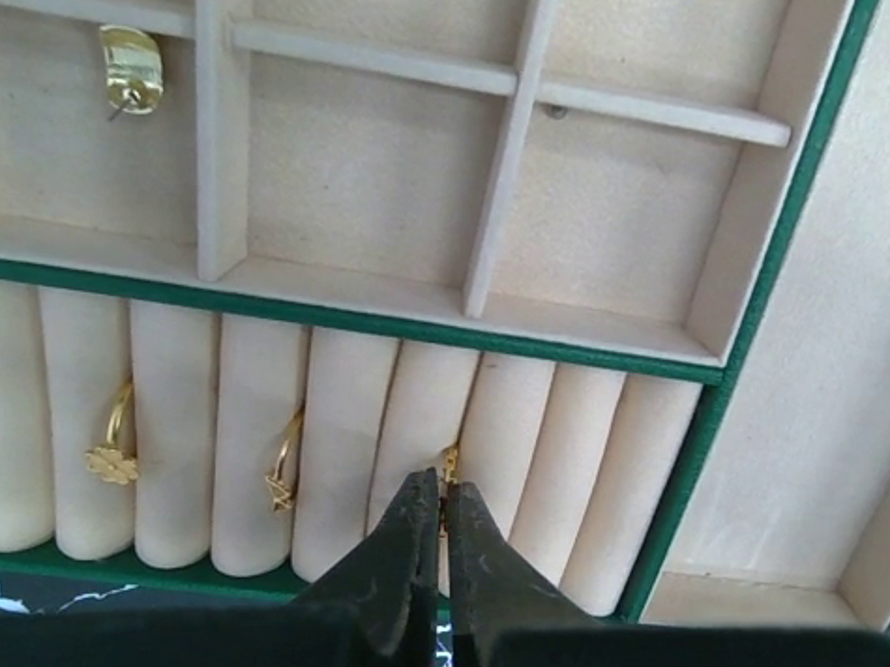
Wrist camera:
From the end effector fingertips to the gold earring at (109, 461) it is 6.7 centimetres.
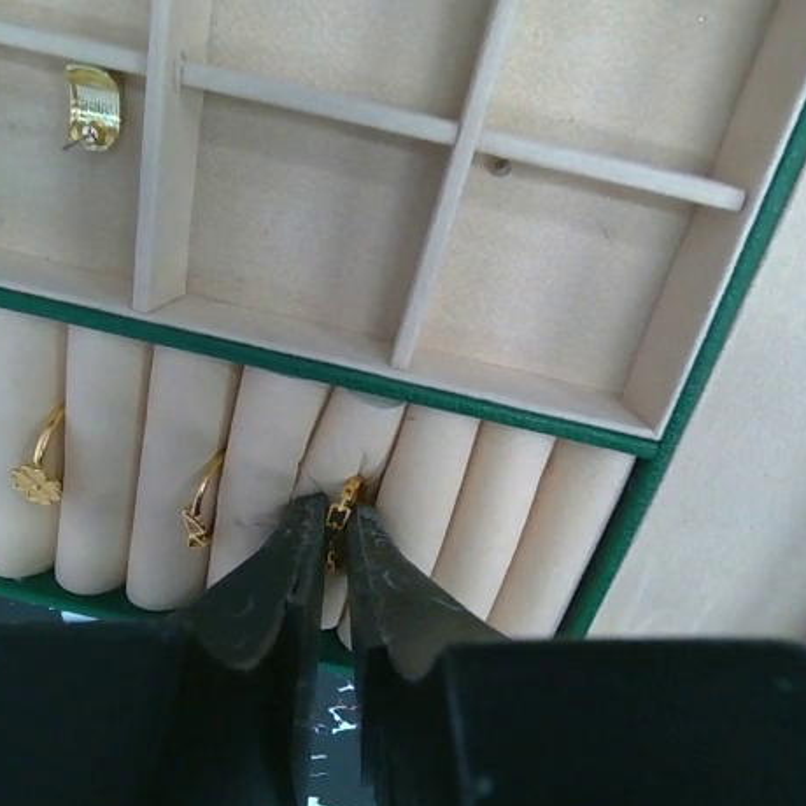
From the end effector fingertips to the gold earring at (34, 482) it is 6.2 centimetres.
